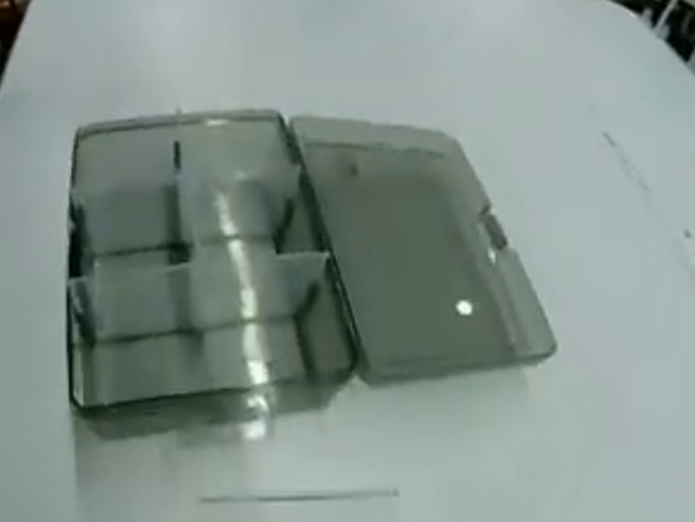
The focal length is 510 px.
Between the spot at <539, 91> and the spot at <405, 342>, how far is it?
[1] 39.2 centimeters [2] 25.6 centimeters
1
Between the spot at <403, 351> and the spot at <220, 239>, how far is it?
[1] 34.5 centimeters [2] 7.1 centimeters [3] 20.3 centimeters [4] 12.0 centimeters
4
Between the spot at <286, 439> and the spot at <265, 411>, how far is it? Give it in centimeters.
1.7 centimeters
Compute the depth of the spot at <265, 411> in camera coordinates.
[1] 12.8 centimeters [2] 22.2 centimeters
2
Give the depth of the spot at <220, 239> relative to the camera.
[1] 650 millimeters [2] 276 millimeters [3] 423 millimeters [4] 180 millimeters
2
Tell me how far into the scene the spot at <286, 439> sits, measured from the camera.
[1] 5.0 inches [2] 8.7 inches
2
